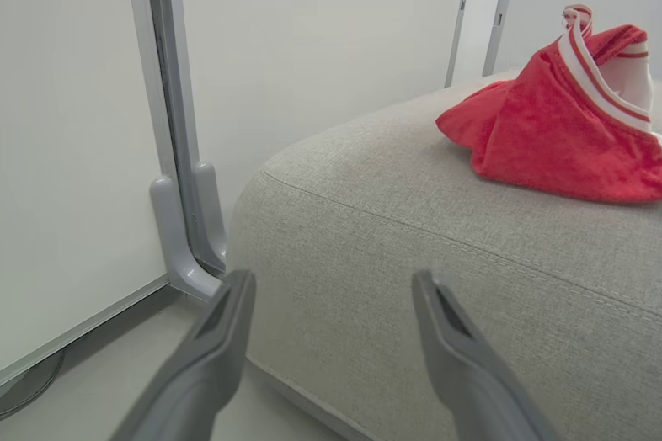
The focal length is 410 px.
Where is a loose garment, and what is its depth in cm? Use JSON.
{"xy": [557, 140], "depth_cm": 29.1}
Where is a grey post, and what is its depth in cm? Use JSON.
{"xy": [183, 190], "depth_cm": 64.9}
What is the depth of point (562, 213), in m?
0.295
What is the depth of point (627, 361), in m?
0.241
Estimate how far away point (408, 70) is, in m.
1.131
